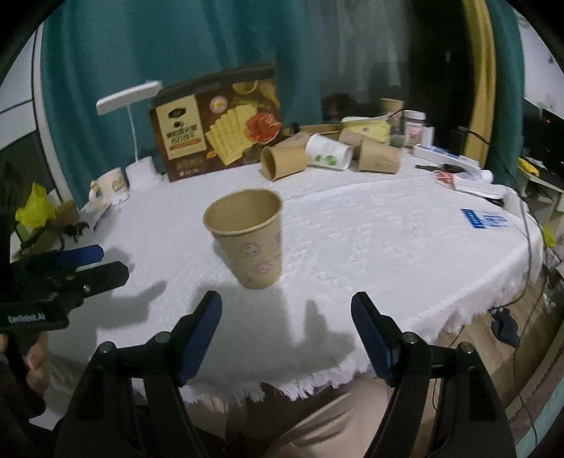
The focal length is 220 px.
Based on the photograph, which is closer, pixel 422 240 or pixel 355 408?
pixel 422 240

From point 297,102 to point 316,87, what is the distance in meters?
0.073

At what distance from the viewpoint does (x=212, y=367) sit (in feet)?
0.516

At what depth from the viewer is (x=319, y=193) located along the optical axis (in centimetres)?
36.1

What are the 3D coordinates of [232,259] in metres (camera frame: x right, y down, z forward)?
(-0.049, 0.021, 0.194)

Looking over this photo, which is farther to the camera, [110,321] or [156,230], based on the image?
[156,230]

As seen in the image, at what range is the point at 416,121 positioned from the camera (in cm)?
47.4

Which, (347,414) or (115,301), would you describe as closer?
(115,301)

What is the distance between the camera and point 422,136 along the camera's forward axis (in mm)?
446

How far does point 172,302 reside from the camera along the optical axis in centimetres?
21.5

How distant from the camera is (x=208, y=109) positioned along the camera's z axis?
0.431 m

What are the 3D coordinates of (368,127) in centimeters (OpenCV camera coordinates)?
(20.9, -27.5, 47.0)

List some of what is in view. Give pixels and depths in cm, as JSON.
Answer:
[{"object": "mug", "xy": [111, 189], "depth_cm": 47.0}]

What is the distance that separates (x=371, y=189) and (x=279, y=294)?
0.847ft

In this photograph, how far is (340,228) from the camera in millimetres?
287

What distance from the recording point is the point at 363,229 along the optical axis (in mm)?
279

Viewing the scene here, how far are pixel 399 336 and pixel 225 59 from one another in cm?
71.0

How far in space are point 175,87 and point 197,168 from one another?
0.231m
